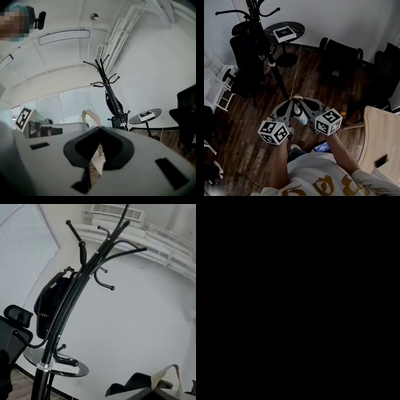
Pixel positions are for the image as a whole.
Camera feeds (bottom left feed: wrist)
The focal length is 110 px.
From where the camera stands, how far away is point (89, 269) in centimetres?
46.3

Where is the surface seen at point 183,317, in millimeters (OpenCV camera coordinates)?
(1423, 196, 1523)

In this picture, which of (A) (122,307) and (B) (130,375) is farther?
(A) (122,307)

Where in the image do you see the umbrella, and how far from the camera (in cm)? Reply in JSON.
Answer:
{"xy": [50, 305], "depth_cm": 54.1}

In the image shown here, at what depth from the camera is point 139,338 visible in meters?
1.590

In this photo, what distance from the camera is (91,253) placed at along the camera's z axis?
2490 mm

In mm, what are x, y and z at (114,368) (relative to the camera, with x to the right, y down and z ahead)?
(174, 988, 1525)

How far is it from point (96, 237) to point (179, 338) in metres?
2.371

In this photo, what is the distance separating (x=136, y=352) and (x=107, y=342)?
0.483m

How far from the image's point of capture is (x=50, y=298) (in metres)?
0.540

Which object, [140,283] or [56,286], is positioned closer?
[56,286]

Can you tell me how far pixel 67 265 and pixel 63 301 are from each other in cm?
225.9

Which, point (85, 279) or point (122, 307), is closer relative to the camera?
point (85, 279)

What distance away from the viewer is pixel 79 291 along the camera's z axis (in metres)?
0.448

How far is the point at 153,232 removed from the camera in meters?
1.777

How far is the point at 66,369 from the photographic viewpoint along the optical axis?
993 millimetres

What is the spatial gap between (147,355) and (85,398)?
1.240 metres

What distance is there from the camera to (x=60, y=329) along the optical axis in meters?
0.406
